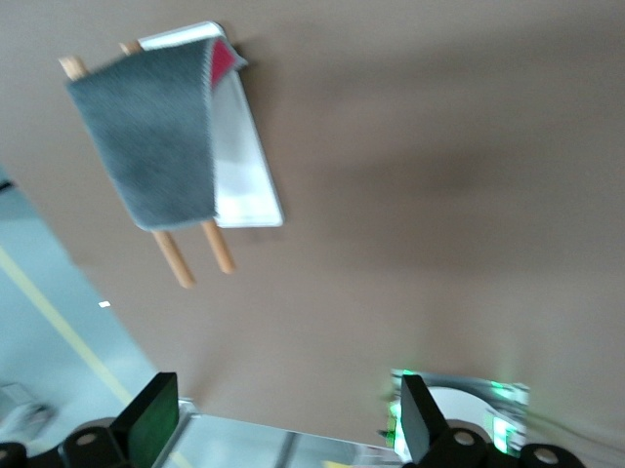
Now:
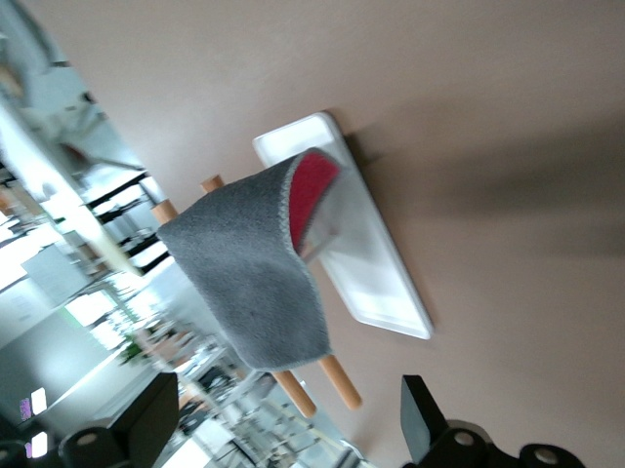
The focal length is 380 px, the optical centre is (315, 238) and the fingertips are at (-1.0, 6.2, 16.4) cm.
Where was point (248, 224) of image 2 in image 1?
[176, 77]
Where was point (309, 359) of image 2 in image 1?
[199, 218]
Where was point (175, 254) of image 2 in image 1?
[87, 107]
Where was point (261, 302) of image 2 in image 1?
[167, 160]
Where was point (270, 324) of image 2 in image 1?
[172, 182]
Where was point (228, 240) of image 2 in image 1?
[153, 91]
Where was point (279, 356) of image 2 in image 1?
[175, 214]
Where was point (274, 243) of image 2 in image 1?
[197, 96]
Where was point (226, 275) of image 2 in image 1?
[135, 132]
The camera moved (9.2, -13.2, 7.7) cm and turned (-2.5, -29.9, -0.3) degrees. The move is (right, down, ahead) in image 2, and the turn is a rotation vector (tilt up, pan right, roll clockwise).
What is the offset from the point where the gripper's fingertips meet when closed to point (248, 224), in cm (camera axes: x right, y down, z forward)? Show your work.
Same point in image 1: (176, 77)
Lens distortion: small
Without the rotation = (176, 77) rotated by (2.5, 29.9, 0.3) degrees = (381, 65)
Disparity in y = 65 - 224 = -159 px
Pixels from centre = 65 - 238 = -173 px
Depth = (focal length * move down - pixels from centre * move ahead) / disparity = (380 * (-13.2) - (-173) * 7.7) / (-159) = (-5016 - (-1332.1)) / (-159) = -3683.9 / (-159) = 23.2 cm
Right of the camera = (x - centre x) * depth / focal length = (248 - 315) * 23.2 / 380 = -4.1 cm
Down from the camera = (y - centre y) * depth / focal length = (224 - 238) * 23.2 / 380 = -0.9 cm
Offset = (right, down, depth) - fingertips = (-4.1, -0.9, 23.2) - (-1.0, 6.2, 16.4) = (-3.1, -7.1, 6.8) cm
Would closing now pinch that exact spot? no
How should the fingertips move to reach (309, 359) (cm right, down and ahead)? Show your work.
Same point in image 1: (199, 218)
Lens distortion: small
Without the rotation = (199, 218) rotated by (2.5, 29.9, 0.3) degrees = (402, 201)
Disparity in y = 201 - 359 = -158 px
Pixels from centre = 201 - 238 = -37 px
Depth = (focal length * move down - pixels from centre * move ahead) / disparity = (380 * (-13.2) - (-37) * 7.7) / (-158) = (-5016 - (-284.9)) / (-158) = -4731.1 / (-158) = 29.9 cm
Right of the camera = (x - centre x) * depth / focal length = (309 - 315) * 29.9 / 380 = -0.5 cm
Down from the camera = (y - centre y) * depth / focal length = (359 - 238) * 29.9 / 380 = 9.5 cm
Offset = (right, down, depth) - fingertips = (-0.5, 9.5, 29.9) - (-1.0, 6.2, 16.4) = (0.5, 3.3, 13.5) cm
Would closing now pinch that exact spot? no
